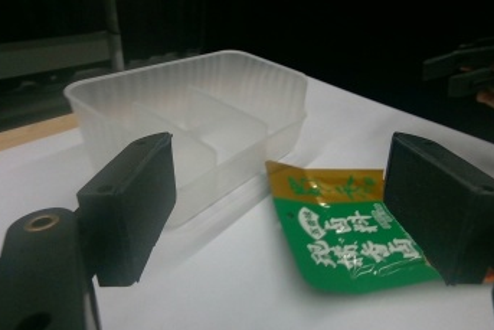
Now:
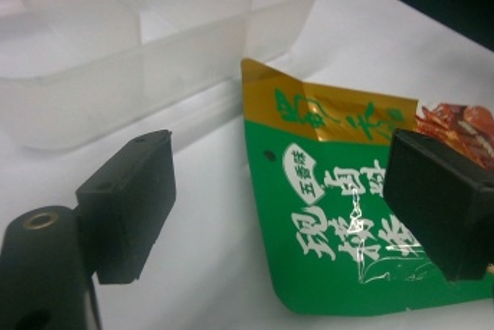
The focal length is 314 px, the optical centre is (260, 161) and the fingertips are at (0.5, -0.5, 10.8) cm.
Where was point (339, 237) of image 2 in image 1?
[337, 256]
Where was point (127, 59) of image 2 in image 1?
[210, 175]
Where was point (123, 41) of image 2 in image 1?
[208, 166]
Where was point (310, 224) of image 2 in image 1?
[319, 249]
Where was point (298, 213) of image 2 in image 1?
[311, 244]
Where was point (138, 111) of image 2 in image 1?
[212, 200]
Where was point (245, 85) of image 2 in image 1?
[269, 176]
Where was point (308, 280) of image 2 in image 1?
[321, 277]
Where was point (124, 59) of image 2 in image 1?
[210, 174]
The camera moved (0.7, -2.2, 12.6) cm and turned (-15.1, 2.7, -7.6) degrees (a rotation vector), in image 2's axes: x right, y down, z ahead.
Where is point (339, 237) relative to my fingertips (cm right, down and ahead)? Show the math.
In image 1: (337, 256)
Lens distortion: small
Corrected for the turn = (337, 256) rotated by (15.1, -2.7, 7.6) degrees = (311, 178)
Parallax in y = 178 − 237 = -59 px
Pixels from centre = 178 − 161 = 17 px
Depth = (focal length × move down − pixels from centre × move ahead) ÷ parallax = (314 × (-2.2) − 17 × 12.6) ÷ (-59) = (-690.8 − 214.2) ÷ (-59) = -905 ÷ (-59) = 15.3 cm
Right of the camera = (x − centre x) × depth ÷ focal length = (339 − 260) × 15.3 ÷ 314 = 3.8 cm
Down from the camera = (y − centre y) × depth ÷ focal length = (237 − 161) × 15.3 ÷ 314 = 3.7 cm
Offset = (right, down, depth) − fingertips = (3.8, 3.7, 15.3) − (0.5, -0.5, 10.8) = (3.3, 4.2, 4.5) cm
Between the fingers? no
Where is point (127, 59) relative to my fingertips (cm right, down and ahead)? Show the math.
In image 1: (210, 175)
Lens distortion: small
Corrected for the turn = (210, 175) rotated by (15.1, -2.7, 7.6) degrees = (197, 83)
Parallax in x = 197 − 127 = 70 px
Pixels from centre = 197 − 260 = -63 px
Depth = (focal length × move right − pixels from centre × move ahead) ÷ parallax = (314 × 0.7 − (-63) × 12.6) ÷ 70 = (219.8 − (-793.8)) ÷ 70 = 1013.6 ÷ 70 = 14.5 cm
Right of the camera = (x − centre x) × depth ÷ focal length = (127 − 260) × 14.5 ÷ 314 = -6.1 cm
Down from the camera = (y − centre y) × depth ÷ focal length = (59 − 161) × 14.5 ÷ 314 = -4.7 cm
Offset = (right, down, depth) − fingertips = (-6.1, -4.7, 14.5) − (0.5, -0.5, 10.8) = (-6.6, -4.2, 3.7) cm
Between the fingers? no
